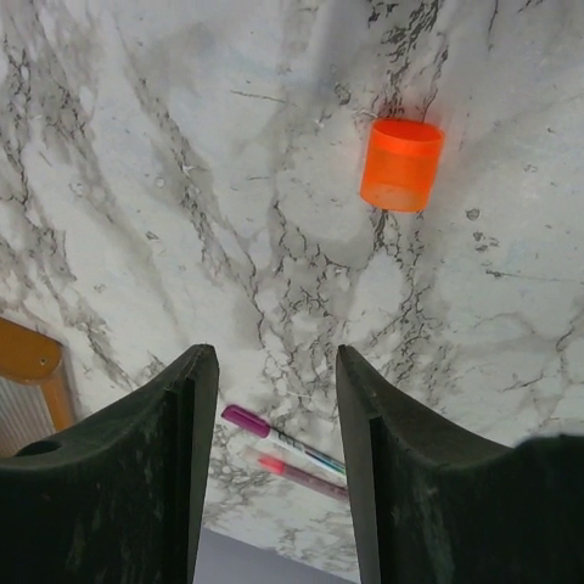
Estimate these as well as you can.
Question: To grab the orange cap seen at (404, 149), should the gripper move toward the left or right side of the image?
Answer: right

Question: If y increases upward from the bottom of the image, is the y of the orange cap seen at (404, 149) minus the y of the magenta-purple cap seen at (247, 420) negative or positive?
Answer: positive

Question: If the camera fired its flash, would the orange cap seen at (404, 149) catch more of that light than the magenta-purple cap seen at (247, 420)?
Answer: yes

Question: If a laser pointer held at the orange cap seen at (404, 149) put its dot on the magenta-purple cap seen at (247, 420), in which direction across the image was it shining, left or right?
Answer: left

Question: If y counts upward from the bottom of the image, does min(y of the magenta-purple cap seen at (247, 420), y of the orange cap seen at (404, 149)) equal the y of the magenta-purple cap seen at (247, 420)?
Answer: yes

